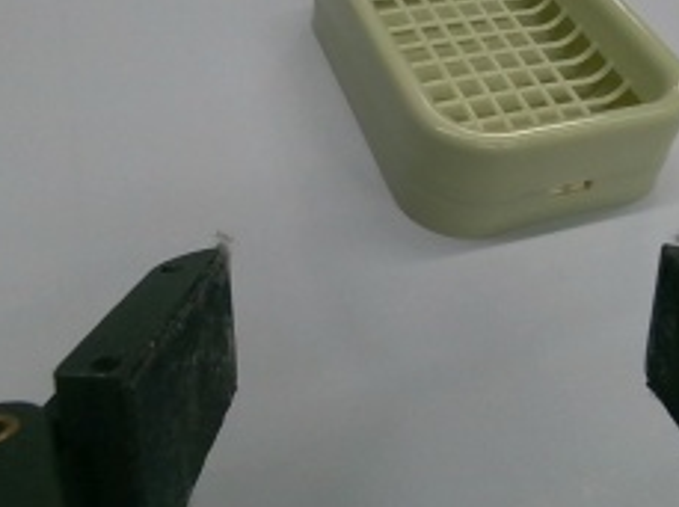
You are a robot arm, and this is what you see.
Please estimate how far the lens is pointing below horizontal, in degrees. 52 deg
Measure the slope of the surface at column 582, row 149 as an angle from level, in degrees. 83 deg
